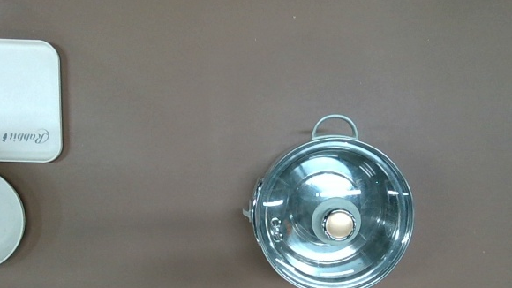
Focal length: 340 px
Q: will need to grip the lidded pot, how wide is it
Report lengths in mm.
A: I'd put it at 247 mm.
